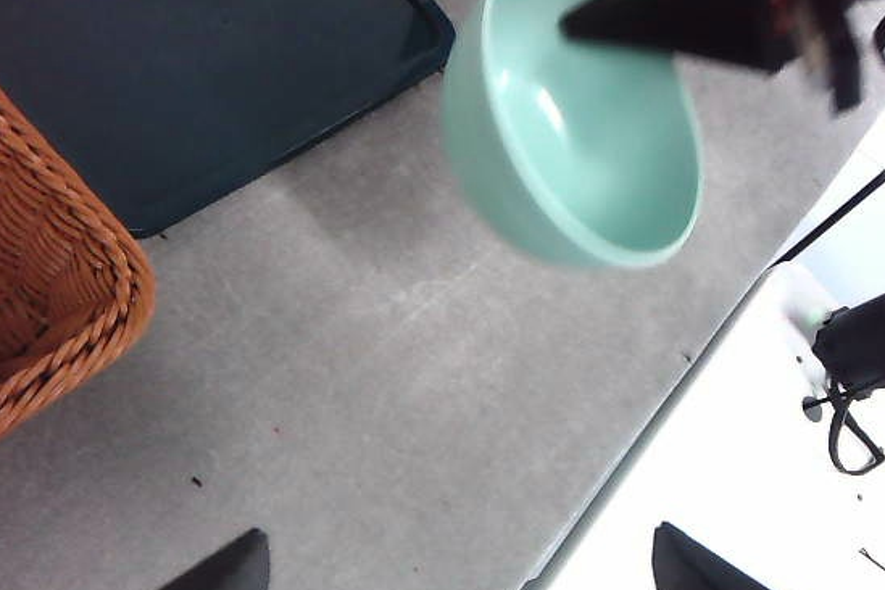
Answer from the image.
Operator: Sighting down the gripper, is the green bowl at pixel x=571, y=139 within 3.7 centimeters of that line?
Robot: No.
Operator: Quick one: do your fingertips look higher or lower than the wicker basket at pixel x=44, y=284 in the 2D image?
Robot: Lower.
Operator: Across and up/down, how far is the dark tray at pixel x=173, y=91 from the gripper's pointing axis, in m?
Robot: Left: 0.152 meters, up: 0.073 meters.
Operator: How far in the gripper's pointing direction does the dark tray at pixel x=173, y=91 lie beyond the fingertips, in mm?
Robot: 303 millimeters.
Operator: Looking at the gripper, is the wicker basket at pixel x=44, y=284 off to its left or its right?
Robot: Left.
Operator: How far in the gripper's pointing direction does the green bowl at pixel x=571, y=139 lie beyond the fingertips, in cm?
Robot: 25.2 centimeters.
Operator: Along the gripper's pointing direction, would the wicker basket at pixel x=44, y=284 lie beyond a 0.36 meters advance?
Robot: No.
